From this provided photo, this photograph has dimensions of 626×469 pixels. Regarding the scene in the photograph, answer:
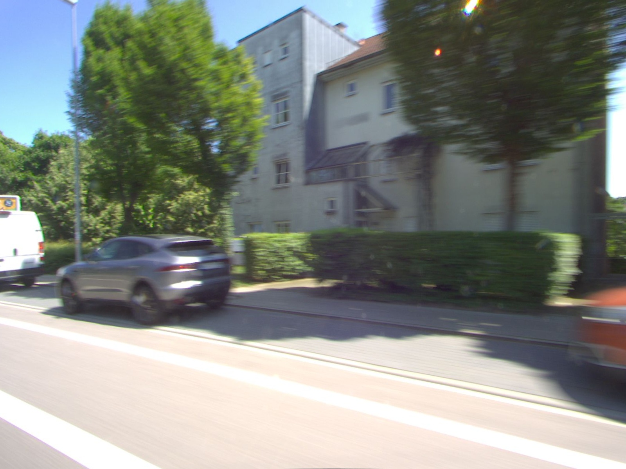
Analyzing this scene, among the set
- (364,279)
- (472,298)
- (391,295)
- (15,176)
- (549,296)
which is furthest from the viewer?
(15,176)

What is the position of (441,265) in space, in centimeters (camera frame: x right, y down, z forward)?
(268, 63, 788)

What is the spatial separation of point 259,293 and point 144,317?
11.0 feet

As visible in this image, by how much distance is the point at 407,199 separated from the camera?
15.6 metres

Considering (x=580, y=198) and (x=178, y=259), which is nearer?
(x=178, y=259)

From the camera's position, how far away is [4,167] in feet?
120

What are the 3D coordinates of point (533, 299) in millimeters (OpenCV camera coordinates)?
(4404, 1237, 7414)

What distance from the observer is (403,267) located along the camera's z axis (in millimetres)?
8361

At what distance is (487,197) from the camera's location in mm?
13412

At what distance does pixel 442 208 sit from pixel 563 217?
13.4ft

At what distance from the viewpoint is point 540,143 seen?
25.3 ft

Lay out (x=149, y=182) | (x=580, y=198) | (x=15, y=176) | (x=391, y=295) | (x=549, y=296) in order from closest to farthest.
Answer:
(x=549, y=296) < (x=391, y=295) < (x=580, y=198) < (x=149, y=182) < (x=15, y=176)

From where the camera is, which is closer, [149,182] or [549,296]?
[549,296]

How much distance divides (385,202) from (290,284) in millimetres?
5809

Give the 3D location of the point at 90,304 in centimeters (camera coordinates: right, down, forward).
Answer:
(-536, 163, 953)

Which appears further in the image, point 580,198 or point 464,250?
point 580,198

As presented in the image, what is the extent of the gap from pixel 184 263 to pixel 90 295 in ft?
8.63

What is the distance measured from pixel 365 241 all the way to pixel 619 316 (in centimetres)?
557

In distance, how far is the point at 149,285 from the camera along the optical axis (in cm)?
720

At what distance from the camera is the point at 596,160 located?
43.0ft

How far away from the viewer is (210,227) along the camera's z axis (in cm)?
3294

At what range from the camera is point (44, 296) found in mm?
10927

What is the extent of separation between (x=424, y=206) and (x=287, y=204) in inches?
261
